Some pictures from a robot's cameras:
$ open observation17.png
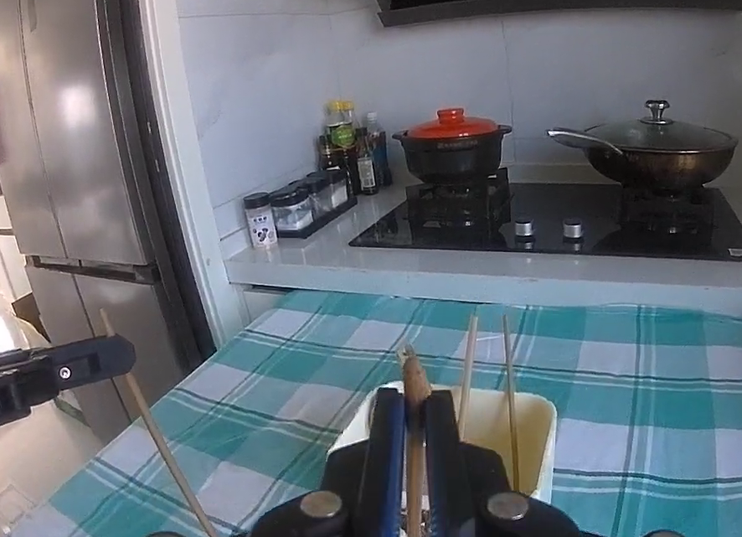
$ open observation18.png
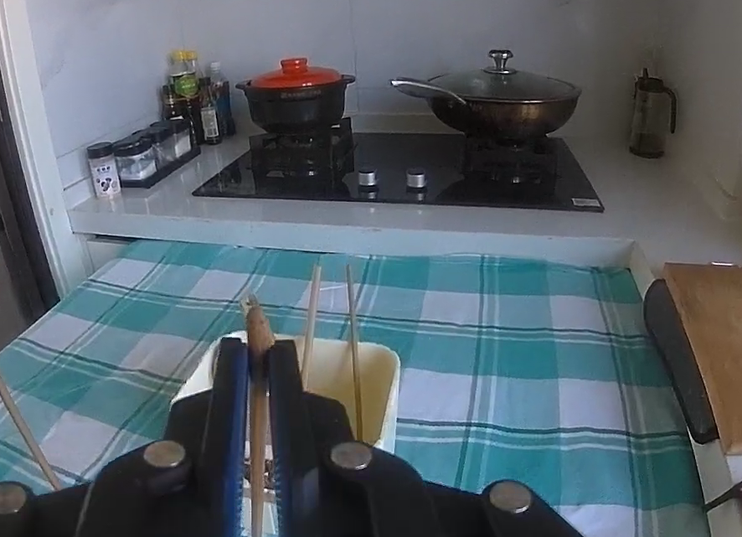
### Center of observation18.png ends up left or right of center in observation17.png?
Right.

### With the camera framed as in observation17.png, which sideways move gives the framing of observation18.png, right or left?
Right.

